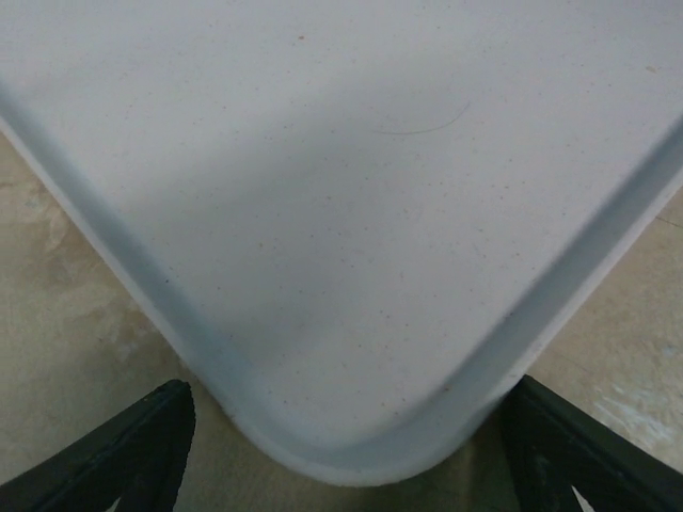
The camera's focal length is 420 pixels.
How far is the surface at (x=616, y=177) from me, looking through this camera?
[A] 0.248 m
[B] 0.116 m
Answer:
B
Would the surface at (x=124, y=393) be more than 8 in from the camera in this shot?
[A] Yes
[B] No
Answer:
B
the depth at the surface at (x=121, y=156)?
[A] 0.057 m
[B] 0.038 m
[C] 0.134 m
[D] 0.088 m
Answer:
C
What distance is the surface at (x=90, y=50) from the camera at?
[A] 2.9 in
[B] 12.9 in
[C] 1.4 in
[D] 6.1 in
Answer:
D
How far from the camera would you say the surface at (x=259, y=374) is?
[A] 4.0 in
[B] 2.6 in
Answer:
A
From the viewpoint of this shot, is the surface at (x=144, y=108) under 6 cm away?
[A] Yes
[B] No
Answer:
B
